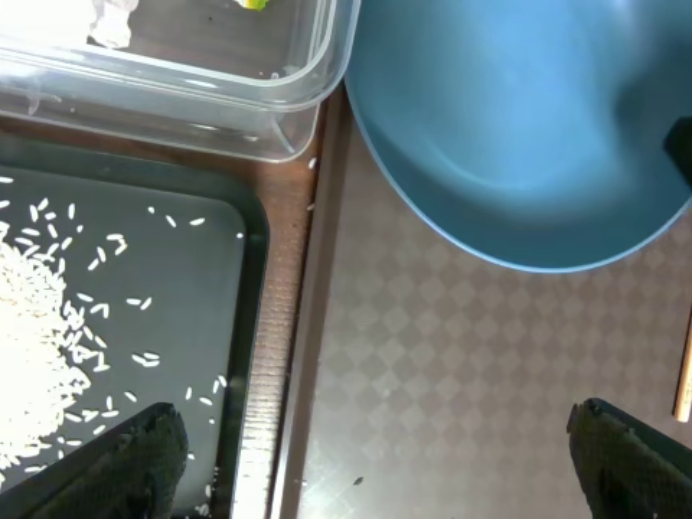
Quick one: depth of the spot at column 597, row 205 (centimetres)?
approx. 24.8 centimetres
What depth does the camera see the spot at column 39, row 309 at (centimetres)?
approx. 21.8 centimetres
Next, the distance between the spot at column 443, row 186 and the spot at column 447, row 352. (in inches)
approx. 3.6 inches
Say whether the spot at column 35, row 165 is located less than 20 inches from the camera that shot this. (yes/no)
yes
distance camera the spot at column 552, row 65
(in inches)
approx. 10.0 inches
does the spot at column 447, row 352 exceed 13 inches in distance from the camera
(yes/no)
no
